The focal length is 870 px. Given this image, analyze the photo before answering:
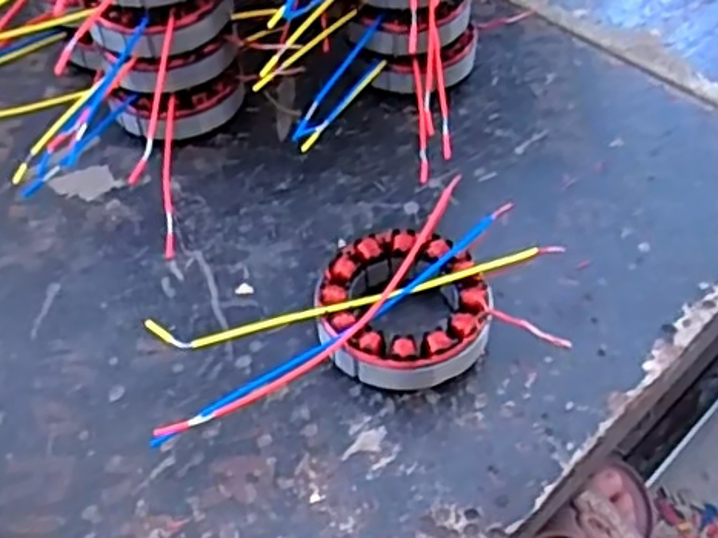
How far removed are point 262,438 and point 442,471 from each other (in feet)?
0.282

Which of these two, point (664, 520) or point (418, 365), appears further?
point (664, 520)

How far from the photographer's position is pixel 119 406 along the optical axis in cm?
42.4

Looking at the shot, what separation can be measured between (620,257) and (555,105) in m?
0.137

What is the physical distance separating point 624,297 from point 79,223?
0.312 meters

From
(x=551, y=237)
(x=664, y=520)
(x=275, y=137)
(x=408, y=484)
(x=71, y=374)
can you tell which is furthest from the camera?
(x=664, y=520)

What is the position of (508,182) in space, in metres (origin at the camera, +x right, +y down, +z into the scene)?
(0.091, -0.053, 0.527)

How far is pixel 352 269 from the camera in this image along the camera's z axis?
446 mm

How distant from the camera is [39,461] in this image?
40.3cm

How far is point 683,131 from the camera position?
0.554 meters

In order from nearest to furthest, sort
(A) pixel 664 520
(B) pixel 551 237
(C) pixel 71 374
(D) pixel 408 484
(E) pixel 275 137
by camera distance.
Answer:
1. (D) pixel 408 484
2. (C) pixel 71 374
3. (B) pixel 551 237
4. (E) pixel 275 137
5. (A) pixel 664 520

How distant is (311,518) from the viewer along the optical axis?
385mm

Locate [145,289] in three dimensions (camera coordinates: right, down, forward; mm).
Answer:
(-117, 11, 474)

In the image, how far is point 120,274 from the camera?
0.481m

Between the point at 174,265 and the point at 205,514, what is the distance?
0.503 ft

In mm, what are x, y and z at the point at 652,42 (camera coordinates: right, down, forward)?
(209, -162, 619)

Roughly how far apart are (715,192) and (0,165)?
0.438 m

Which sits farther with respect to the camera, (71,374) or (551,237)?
(551,237)

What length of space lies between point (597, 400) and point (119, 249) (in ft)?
0.894

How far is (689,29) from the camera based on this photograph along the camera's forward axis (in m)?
0.633

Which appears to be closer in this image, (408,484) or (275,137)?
(408,484)

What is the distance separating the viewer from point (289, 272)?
482 mm

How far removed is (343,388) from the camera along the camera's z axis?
0.431 m
